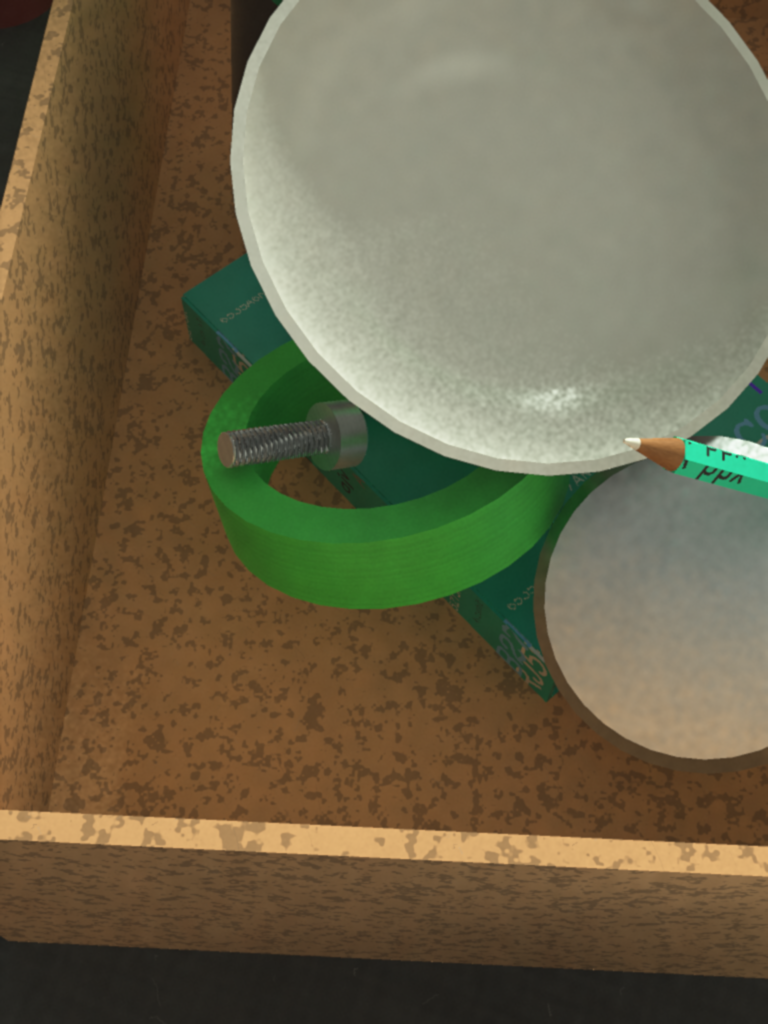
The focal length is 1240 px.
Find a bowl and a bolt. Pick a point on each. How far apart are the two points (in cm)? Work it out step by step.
Bowl: at (512, 217), depth ≈ 34.1 cm
Bolt: at (315, 437), depth ≈ 34.0 cm
Difference across the image ≈ 8.1 cm
Depth difference = 34.1 − 34.0 = 0.1 cm
Straight-line distance = √(difference across the image² + depth difference²) = √(8.1² + 0.1²) = 8.1 cm
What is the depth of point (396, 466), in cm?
38.1
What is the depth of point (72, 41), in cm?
34.4
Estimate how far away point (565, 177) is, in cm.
34.6
